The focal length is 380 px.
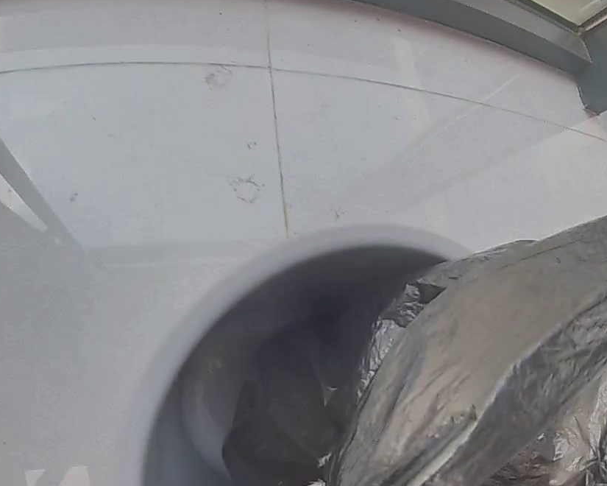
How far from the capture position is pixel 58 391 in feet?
0.948

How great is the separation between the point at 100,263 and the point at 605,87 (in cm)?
88.6

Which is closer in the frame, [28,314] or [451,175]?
[28,314]

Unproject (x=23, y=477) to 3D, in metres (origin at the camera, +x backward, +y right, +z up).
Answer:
(-0.260, -0.258, -0.202)

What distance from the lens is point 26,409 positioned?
0.275 metres

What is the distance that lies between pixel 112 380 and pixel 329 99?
1.239 ft

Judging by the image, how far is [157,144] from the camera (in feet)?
1.205

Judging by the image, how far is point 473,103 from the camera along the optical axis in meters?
0.531

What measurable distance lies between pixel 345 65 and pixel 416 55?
12.5 cm

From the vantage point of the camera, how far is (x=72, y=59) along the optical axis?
1.169 feet

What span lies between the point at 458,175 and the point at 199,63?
34.6 centimetres

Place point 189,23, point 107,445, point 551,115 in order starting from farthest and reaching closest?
point 551,115 → point 189,23 → point 107,445

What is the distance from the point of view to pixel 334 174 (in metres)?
0.423

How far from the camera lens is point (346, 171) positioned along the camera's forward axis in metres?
0.430

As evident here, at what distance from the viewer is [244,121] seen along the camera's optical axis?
40.3 cm

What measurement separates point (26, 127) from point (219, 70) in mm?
208

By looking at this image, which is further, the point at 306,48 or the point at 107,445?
the point at 306,48

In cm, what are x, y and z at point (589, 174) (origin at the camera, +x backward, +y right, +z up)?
(-61.3, 53.3, 14.5)

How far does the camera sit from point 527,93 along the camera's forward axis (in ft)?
1.938

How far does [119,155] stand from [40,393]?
233 millimetres

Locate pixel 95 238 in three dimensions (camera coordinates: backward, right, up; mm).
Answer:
(-329, -191, 8)

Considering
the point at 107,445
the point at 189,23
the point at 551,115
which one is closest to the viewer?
the point at 107,445

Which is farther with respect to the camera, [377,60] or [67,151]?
[377,60]
